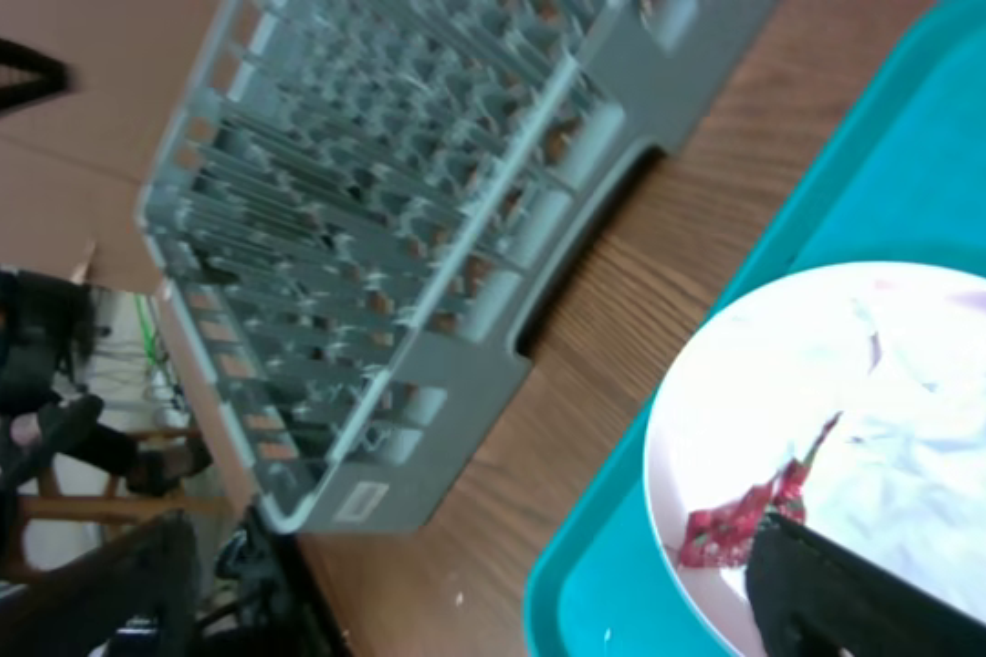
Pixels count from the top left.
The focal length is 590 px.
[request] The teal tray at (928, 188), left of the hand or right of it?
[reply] right
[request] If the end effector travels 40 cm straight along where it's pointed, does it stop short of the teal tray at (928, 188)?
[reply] no
